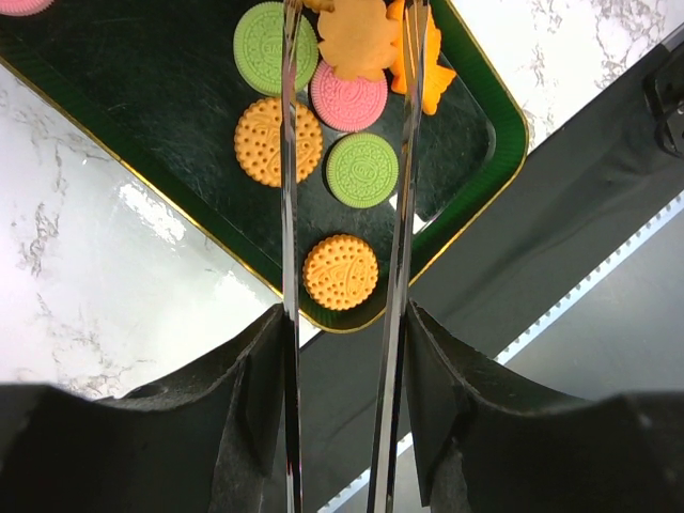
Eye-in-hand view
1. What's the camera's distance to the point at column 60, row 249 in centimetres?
22.7
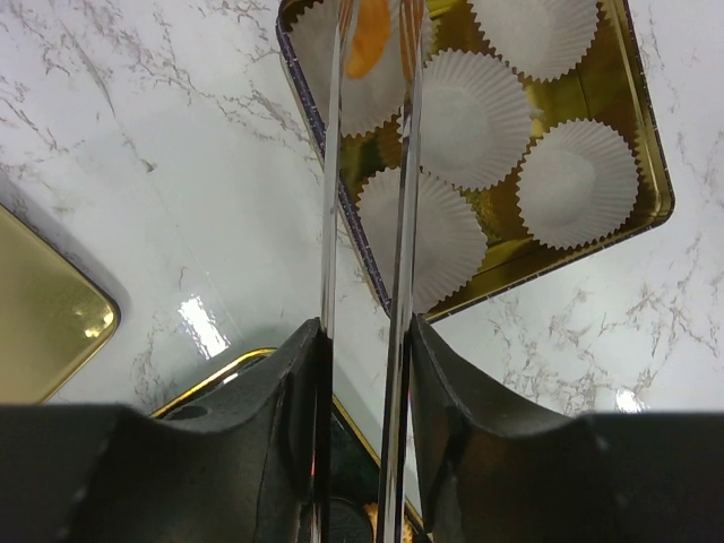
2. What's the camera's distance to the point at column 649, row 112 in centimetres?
23.1
